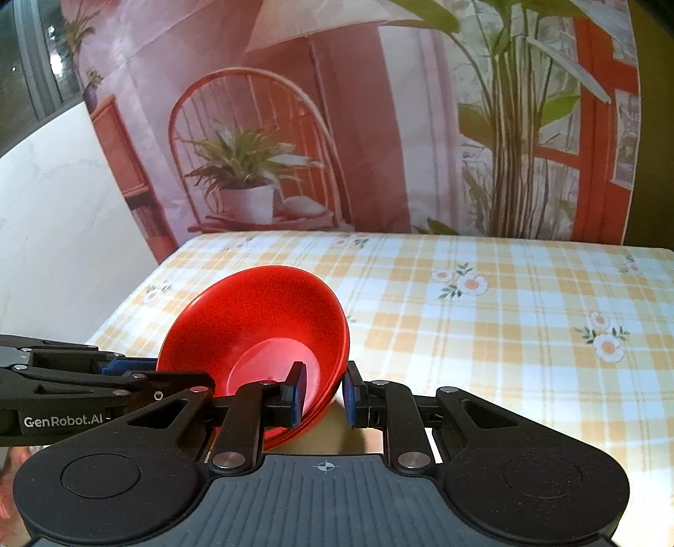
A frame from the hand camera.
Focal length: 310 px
1. I'd like to know the distance between point 588,295 and point 516,392.
[a] 32.9 cm
[b] 17.4 cm
b
2. distance camera point 558,303
[a] 46.3 cm
[b] 76.2 cm
[c] 28.2 cm
c
3. So which is further, point 588,295 or point 127,378?
[a] point 127,378
[b] point 588,295
b
4. Looking at this photo, what's the depth of point 518,301?
[a] 30.3 cm
[b] 20.3 cm
[c] 9.2 cm
[d] 13.7 cm
a
5. I'd like to know the distance between point 127,378 and point 466,357.
[a] 40.3 cm
[b] 59.7 cm
[c] 27.2 cm
c
6. Length of the straight line joining point 558,303 and point 518,301?
[a] 2.4 cm
[b] 5.1 cm
b
